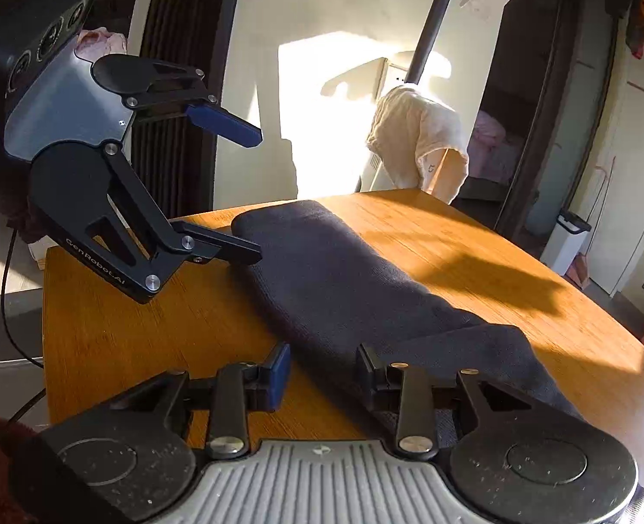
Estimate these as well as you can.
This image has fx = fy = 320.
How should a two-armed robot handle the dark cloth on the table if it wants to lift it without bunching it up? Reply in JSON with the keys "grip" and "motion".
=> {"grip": "pinch two separate edges or corners gently, one with each gripper", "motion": "lift both sides slowly together and keep the fabric lightly stretched"}
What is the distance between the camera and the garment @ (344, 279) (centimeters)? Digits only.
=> 24.4
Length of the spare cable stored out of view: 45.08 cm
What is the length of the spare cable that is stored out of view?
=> The spare cable is 45.08 cm long.
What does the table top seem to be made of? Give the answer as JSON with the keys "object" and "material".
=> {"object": "table top", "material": "wood or a wood-look surface"}
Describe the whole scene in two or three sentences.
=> A dark piece of fabric lies across a wooden table in a sunlit room, with black gripper parts with blue tips reaching in from the left and the bottom of the view. Behind the table, a cream cloth hangs near a pale wall, and an open doorway shows a dim room with something pink inside. A small white bin with a dark top stands on the floor at the right.
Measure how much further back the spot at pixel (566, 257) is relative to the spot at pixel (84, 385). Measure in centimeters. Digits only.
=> 152.2
